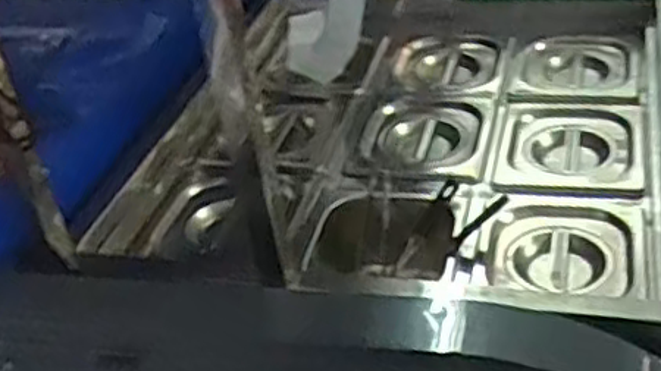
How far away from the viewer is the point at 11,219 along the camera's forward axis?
0.727 metres

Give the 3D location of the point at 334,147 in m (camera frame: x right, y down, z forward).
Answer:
(0.005, -0.047, 1.064)

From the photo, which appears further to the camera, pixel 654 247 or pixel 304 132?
pixel 304 132

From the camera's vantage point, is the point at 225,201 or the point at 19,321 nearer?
the point at 19,321

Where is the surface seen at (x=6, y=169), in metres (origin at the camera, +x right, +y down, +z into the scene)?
(-0.262, -0.013, 0.712)

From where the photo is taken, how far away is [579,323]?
2.265ft

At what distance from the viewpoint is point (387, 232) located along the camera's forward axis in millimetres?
949

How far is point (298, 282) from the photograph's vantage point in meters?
0.769

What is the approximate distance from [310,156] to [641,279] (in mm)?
438

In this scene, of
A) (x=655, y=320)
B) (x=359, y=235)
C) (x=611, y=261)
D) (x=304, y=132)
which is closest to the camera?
(x=655, y=320)

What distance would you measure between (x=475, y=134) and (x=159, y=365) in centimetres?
52.3

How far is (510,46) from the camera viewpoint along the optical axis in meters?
1.352

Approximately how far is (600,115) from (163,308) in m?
0.614

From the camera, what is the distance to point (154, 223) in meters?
0.955

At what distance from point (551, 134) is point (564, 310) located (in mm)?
364

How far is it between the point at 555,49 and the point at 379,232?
43.9 centimetres

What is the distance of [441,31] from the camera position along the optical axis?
54.91 inches

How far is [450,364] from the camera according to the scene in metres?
0.629

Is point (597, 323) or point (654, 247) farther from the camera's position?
point (654, 247)

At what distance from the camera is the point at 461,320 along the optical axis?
68.4 cm

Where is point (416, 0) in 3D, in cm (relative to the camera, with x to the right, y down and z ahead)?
(13.0, -28.0, 130.6)

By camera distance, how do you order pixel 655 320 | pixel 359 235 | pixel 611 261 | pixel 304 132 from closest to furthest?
pixel 655 320 < pixel 611 261 < pixel 359 235 < pixel 304 132
